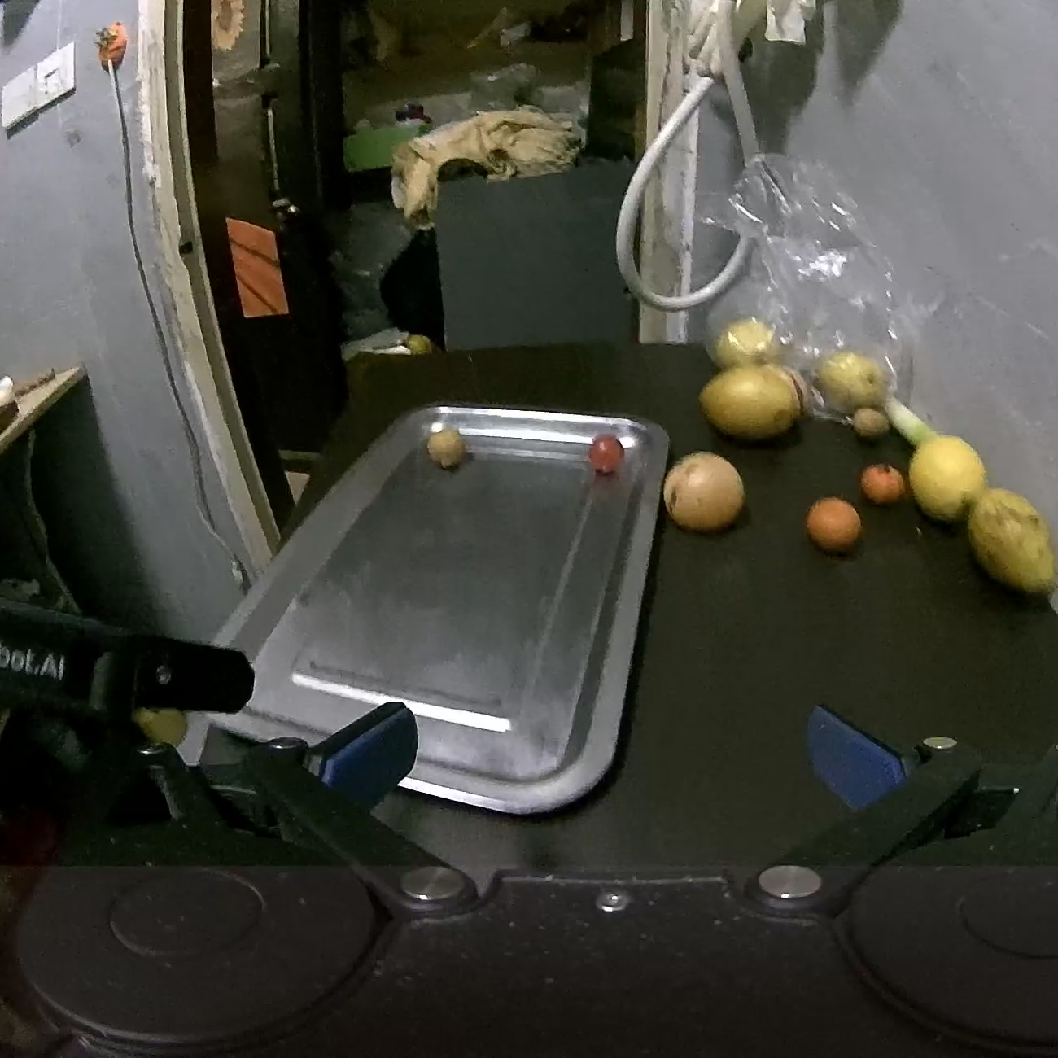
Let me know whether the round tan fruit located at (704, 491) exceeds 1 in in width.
yes

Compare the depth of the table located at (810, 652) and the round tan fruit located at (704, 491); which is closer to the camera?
The table, by the look of it.

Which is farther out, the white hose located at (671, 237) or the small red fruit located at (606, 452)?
The white hose is the more distant one.

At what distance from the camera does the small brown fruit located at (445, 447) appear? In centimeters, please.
Estimated at 39.9 cm.

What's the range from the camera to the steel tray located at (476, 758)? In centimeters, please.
Approximately 24.3 cm.

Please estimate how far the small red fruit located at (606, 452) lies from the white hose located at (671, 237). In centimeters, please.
It comes to 53.6 cm.

